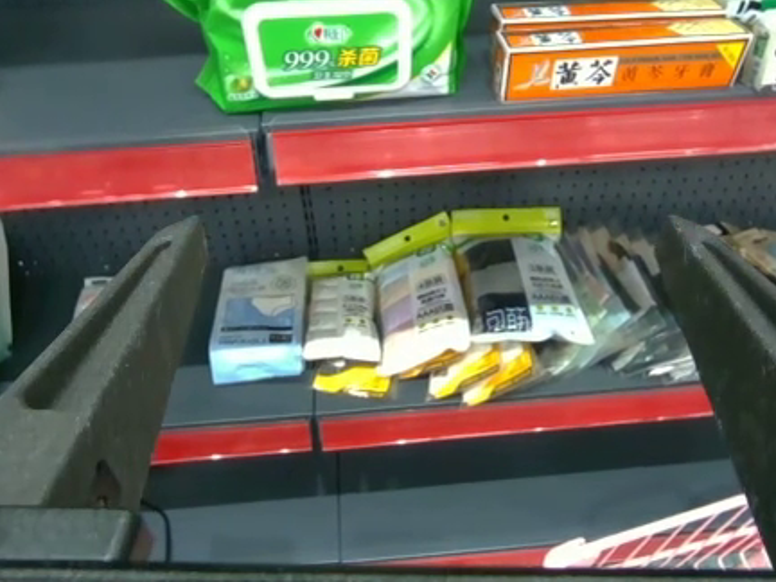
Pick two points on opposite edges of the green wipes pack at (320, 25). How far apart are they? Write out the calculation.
Actual size ≈ 18.8 cm
Endpoints: (204, 36), (467, 12)
Size in pixels = sqrt((467 - 204)^2 + (36 - 12)^2) = 264 px
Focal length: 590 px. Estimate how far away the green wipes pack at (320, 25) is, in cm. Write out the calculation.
Depth = focal length * actual size / size in pixels = 590 * 18.8 / 264 = 42.0 cm
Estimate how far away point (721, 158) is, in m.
0.875
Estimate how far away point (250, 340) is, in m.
0.773
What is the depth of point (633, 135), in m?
0.467
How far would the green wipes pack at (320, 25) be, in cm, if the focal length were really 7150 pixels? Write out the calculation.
Depth = focal length * actual size / size in pixels = 7150 * 18.8 / 264 = 509.2 cm
